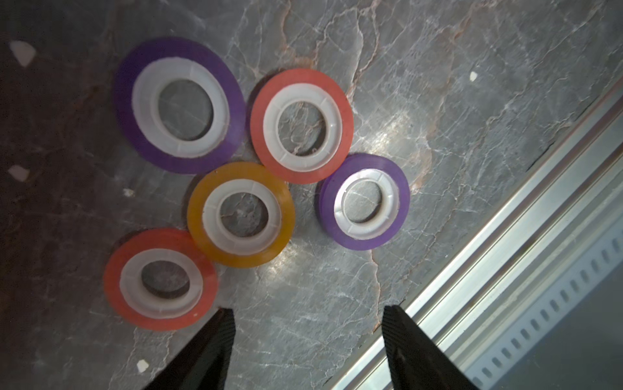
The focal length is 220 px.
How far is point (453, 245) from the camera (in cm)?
15.4
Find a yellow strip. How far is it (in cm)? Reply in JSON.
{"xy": [234, 171], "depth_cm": 11.3}
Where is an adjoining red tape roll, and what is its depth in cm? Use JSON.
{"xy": [295, 85], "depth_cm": 10.4}
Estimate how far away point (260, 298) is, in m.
0.14
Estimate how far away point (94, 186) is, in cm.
10.6
